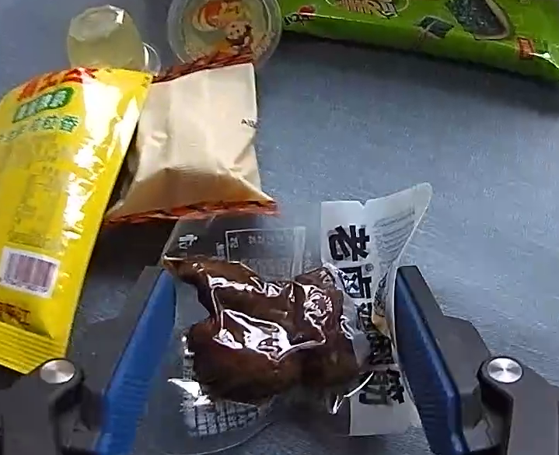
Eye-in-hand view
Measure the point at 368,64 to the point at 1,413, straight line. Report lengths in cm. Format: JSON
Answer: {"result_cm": 18.9}
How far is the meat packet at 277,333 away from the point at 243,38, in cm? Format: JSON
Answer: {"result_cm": 12.8}
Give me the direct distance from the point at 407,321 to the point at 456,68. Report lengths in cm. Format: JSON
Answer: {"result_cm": 13.9}
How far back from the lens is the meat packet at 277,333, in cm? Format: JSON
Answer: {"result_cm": 11.4}
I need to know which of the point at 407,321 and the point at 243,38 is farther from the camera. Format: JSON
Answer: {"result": "point at 243,38"}
